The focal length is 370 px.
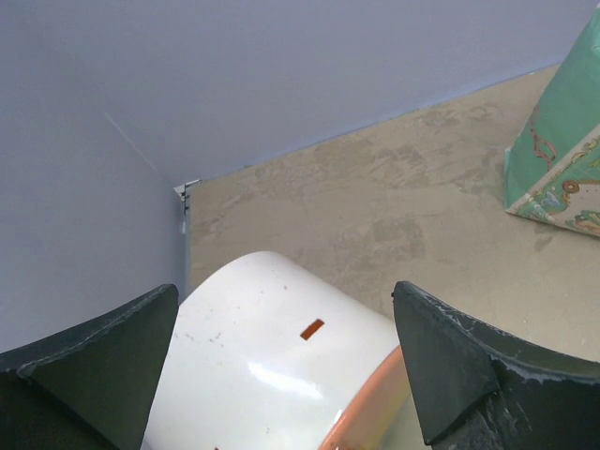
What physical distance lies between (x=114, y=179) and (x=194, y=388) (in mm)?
433

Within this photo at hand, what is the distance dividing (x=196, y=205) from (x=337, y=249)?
314 mm

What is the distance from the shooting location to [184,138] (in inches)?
26.95

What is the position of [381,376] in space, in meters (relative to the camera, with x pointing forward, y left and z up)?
(0.252, -0.053, -0.103)

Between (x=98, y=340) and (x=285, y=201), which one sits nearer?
(x=98, y=340)

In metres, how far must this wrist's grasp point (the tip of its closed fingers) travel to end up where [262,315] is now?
0.15

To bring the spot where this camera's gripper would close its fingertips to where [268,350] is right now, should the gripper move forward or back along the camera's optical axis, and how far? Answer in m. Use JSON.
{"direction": "forward", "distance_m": 0.122}

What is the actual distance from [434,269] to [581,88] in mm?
275

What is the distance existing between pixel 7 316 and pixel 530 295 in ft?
1.95

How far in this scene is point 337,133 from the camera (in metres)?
0.72

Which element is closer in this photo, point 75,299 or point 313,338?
point 313,338

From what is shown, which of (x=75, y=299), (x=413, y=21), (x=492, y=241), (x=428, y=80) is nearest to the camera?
(x=75, y=299)

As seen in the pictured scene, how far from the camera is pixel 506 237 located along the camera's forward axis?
52.4 cm

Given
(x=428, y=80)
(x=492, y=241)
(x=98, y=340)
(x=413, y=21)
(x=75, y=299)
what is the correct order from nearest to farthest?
(x=98, y=340) < (x=75, y=299) < (x=492, y=241) < (x=413, y=21) < (x=428, y=80)

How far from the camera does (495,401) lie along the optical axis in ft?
0.23

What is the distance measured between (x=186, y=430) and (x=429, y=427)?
20.7 cm

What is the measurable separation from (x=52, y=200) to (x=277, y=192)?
1.173ft

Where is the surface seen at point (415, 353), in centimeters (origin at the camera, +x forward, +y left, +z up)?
(11.9, -3.6, -4.1)

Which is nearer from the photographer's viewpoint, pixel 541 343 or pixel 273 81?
pixel 541 343

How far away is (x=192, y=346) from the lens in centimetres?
28.5

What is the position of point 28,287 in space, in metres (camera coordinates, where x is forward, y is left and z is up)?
(0.375, 0.287, -0.061)

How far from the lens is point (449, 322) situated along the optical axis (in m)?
0.10

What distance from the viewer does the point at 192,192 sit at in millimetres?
750

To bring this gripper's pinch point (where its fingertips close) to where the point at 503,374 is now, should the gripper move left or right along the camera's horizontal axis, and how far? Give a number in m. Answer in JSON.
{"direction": "right", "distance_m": 0.046}

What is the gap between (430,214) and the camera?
1.891 feet

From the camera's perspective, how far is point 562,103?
40.1 centimetres

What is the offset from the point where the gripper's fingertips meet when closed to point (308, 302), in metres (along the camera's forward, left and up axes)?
(0.154, -0.012, -0.036)
